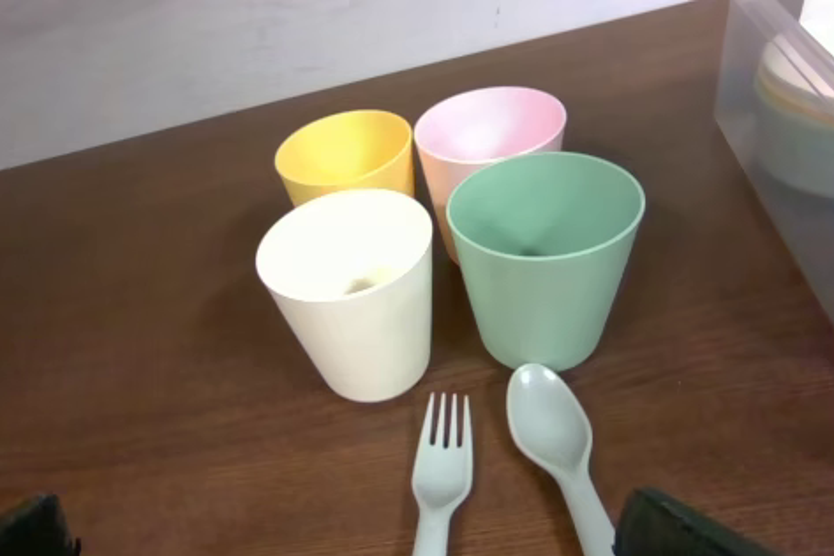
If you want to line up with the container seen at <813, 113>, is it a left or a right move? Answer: It's right for the container seen at <813, 113>.
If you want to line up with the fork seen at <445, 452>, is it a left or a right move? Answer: It's right for the fork seen at <445, 452>.
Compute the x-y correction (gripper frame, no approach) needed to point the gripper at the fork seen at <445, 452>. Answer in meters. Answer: Go 0.042 meters right and 0.093 meters down.
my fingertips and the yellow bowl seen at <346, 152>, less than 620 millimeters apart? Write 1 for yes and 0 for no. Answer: 1
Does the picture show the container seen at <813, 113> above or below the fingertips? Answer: In the picture, the container seen at <813, 113> is above the fingertips.
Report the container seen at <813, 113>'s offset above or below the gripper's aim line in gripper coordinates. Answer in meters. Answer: Move 0.044 meters up.
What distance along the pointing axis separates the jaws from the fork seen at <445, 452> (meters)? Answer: The fork seen at <445, 452> is 0.132 meters ahead.
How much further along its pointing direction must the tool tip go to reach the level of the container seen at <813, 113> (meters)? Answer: That'd be 0.190 meters.
